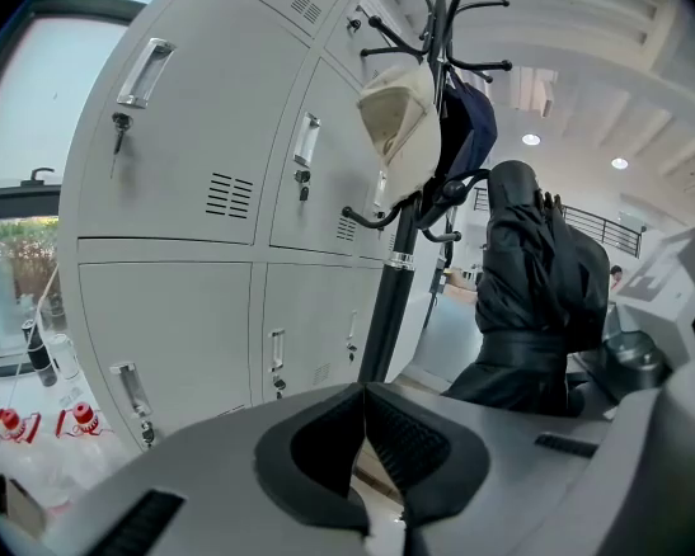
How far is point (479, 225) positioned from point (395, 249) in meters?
5.631

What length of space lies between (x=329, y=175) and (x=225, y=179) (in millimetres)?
219

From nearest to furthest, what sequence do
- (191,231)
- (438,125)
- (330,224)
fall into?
(438,125) < (191,231) < (330,224)

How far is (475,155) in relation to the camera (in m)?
0.220

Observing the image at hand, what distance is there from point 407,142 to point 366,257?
1.242ft

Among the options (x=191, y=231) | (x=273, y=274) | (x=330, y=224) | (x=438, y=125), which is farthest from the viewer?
(x=330, y=224)

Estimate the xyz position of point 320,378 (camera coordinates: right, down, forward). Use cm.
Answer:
(-8.6, 31.2, 54.6)

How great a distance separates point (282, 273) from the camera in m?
0.370

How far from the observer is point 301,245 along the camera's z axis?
391mm

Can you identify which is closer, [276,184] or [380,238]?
[276,184]

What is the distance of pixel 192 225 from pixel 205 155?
99 millimetres

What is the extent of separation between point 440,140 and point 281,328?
428 millimetres

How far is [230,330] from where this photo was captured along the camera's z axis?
305 millimetres

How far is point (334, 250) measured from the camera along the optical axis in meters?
0.471

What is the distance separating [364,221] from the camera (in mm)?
328

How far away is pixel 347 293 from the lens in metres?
0.555

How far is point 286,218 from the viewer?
34.7 centimetres

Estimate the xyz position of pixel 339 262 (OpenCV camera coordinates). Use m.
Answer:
(-0.020, -0.041, 0.495)

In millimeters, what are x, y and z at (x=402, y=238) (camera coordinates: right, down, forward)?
(79, -60, 272)

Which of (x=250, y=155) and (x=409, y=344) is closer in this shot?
(x=250, y=155)

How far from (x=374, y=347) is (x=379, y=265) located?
1.320ft

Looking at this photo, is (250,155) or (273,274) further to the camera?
(273,274)

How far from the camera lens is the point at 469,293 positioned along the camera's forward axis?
11.599 feet
